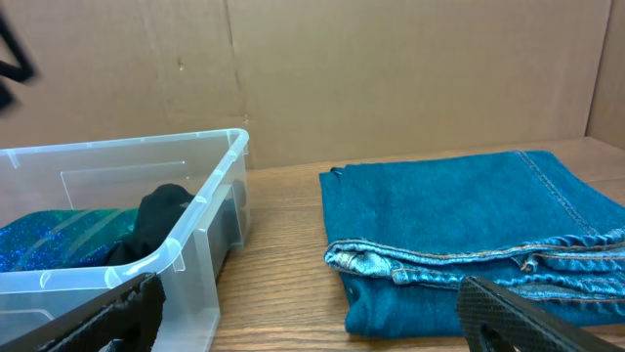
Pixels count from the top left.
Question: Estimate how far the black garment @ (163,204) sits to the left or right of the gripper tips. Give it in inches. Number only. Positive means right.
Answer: -7.2

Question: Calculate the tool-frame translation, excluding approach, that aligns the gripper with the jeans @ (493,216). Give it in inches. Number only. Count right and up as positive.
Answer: (7.6, -4.2)

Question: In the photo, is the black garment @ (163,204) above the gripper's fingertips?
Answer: yes

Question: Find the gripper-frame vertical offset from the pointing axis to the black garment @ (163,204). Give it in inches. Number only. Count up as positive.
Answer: -4.9

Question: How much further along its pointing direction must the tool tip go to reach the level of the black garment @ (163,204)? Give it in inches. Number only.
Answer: 10.6

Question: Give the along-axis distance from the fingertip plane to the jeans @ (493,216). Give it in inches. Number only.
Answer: 8.4

